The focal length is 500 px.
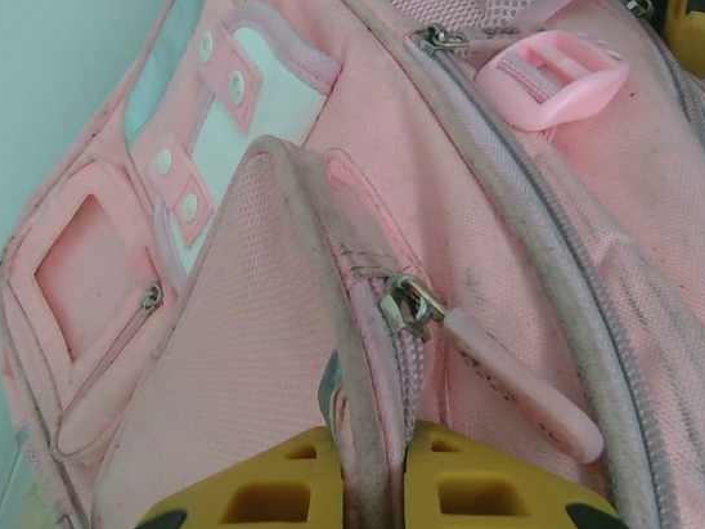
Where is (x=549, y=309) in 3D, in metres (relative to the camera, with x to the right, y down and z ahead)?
(0.043, 0.010, 0.106)

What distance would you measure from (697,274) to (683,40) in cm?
7.7

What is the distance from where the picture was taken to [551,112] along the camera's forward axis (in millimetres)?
127

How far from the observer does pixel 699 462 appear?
9.3 centimetres

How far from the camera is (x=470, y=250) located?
11.7cm

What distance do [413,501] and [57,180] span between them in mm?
331

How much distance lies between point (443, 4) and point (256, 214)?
0.100 m

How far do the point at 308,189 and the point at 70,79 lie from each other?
0.389 metres

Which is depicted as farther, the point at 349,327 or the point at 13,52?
the point at 13,52

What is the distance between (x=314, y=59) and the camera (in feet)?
0.562

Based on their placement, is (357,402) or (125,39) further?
(125,39)

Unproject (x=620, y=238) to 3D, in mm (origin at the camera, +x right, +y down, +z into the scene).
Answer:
(62, -6, 113)

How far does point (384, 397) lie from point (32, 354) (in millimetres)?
301

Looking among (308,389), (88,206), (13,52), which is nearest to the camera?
(308,389)

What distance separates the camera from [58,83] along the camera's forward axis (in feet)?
1.323

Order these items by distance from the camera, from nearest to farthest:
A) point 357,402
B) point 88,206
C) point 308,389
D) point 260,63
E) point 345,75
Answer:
point 357,402, point 308,389, point 345,75, point 260,63, point 88,206

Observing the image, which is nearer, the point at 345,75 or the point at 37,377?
the point at 345,75

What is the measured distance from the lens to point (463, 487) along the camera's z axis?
0.071 metres

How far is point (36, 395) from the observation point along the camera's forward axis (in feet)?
0.966

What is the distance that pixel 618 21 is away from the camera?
0.156 metres

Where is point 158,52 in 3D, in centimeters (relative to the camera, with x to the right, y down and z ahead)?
(-10.5, -11.5, 27.4)

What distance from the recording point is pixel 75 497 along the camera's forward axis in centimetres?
26.7
